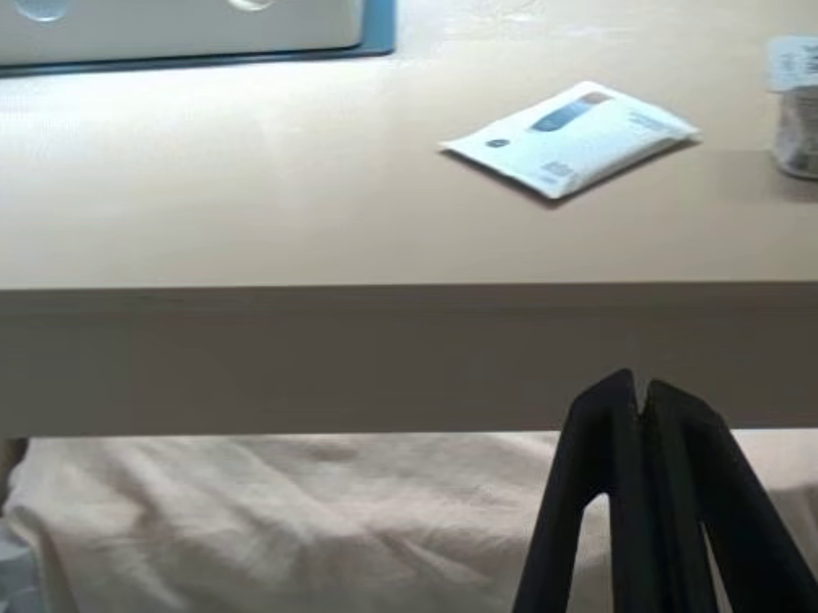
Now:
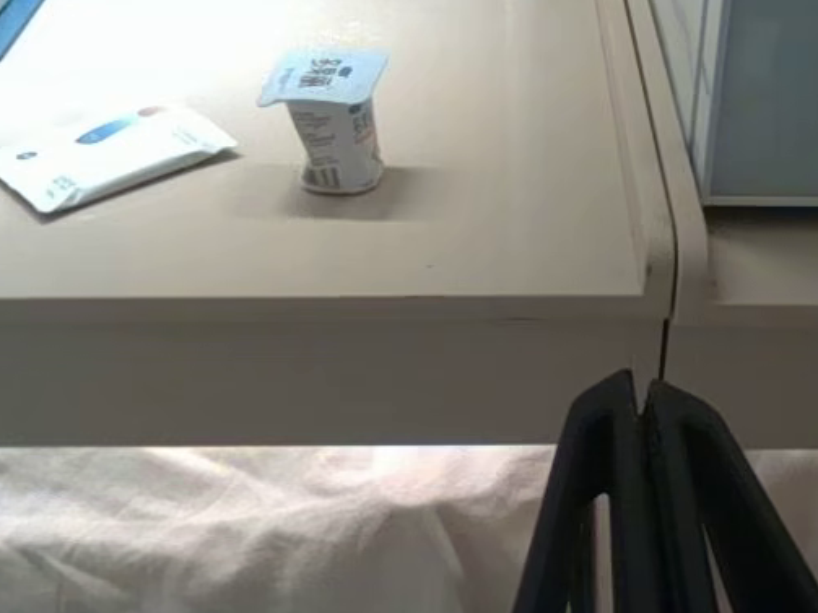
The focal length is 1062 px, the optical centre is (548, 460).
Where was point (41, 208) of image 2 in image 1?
[548, 195]
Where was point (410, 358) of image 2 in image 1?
out of view
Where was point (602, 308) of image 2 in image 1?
out of view
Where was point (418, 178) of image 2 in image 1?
out of view
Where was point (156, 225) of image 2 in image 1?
[664, 211]
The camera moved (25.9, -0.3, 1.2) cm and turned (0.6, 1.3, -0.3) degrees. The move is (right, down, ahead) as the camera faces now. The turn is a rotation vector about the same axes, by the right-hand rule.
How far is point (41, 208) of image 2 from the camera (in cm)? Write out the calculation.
Same point in image 1: (548, 195)
Lens distortion: small
Without the rotation = (548, 195) rotated by (-0.6, -1.3, 0.3) degrees = (525, 207)
Shift in x = 525 - 41 = 484 px
Pixels from centre = 525 - 548 = -23 px
Depth = (focal length · move right - pixels from centre · move ahead) / shift = (1062 · 25.9 - (-23) · 1.2) / 484 = (27505.8 - (-27.6)) / 484 = 27533.4 / 484 = 56.9 cm
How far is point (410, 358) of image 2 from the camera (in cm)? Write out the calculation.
Same point in image 1: out of view, so can't triangulate
Depth by eye ≈ 53.8 cm
